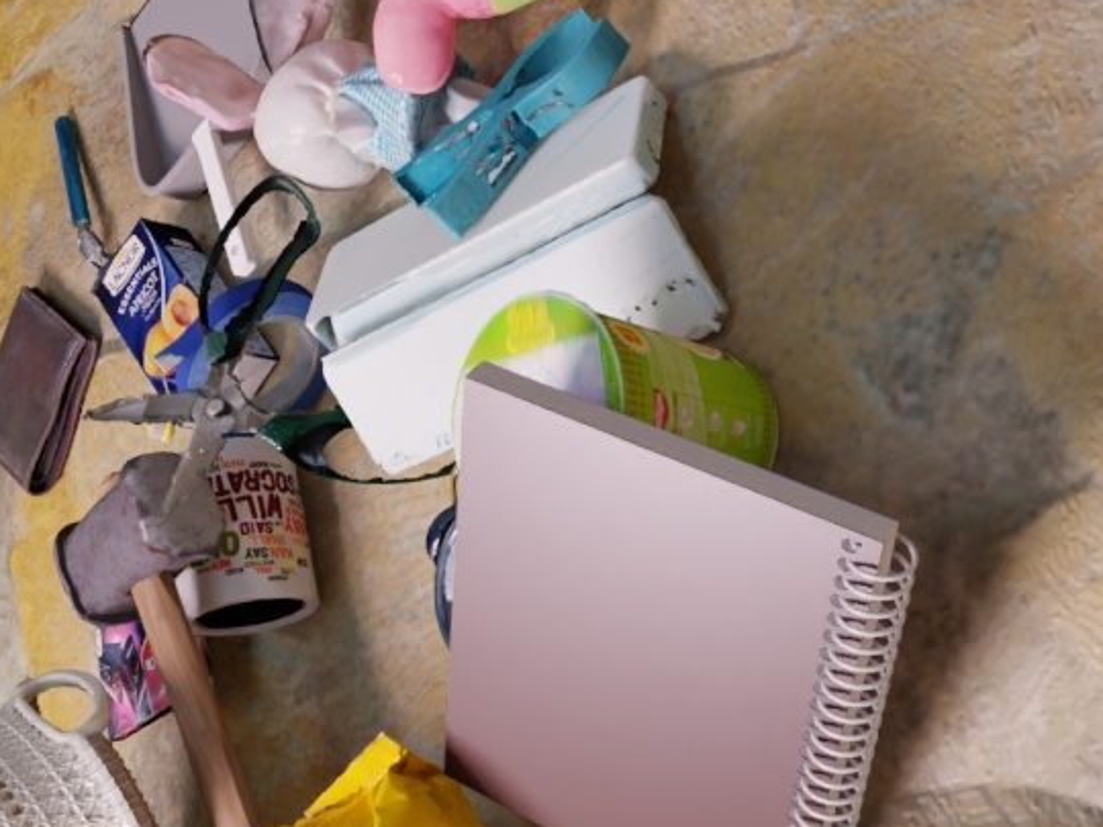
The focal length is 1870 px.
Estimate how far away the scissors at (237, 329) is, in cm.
95.4
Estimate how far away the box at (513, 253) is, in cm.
86.9
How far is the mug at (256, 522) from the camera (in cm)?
103.6
